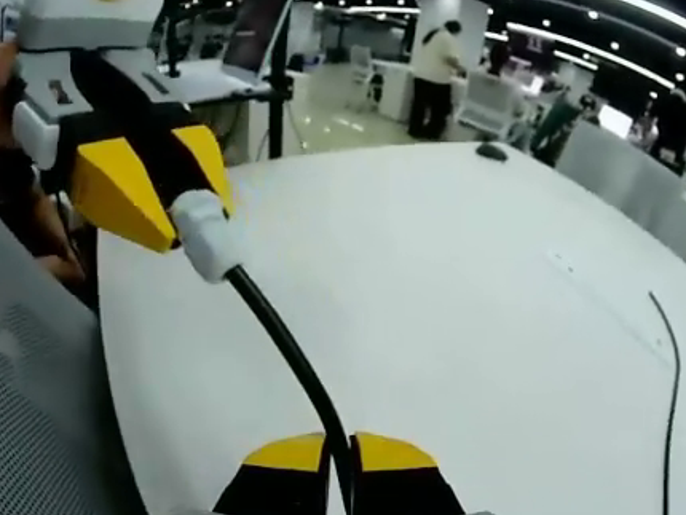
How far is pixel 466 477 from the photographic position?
0.202 m

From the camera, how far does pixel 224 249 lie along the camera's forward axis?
0.104 metres

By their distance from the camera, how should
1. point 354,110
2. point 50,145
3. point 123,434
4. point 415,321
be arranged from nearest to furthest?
point 50,145, point 123,434, point 415,321, point 354,110

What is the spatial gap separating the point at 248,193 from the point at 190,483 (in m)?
0.424

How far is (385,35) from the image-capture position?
16.167 feet

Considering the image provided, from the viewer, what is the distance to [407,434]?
232 mm

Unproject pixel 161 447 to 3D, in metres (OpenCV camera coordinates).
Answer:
(-0.131, 0.139, 0.193)

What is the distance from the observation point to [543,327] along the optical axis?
34.4 cm

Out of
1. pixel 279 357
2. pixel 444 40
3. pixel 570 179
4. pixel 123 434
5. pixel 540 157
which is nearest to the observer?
pixel 123 434

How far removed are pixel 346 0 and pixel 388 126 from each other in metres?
3.345

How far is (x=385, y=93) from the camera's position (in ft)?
13.176

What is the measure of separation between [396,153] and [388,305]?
506mm

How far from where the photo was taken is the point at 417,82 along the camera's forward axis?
3289 millimetres

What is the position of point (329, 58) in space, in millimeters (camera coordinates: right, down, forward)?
(-190, -3378, 5010)

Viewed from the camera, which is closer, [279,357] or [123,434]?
[123,434]

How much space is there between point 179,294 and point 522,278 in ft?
1.405

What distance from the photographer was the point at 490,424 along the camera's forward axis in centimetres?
24.1

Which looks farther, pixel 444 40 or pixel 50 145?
pixel 444 40

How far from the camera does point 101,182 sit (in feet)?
0.293

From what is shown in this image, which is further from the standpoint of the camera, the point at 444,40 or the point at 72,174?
the point at 444,40

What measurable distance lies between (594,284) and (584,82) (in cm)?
609.2

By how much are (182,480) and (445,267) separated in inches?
14.51

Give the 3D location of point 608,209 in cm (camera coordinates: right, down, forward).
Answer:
(78.0, -14.7, 75.9)
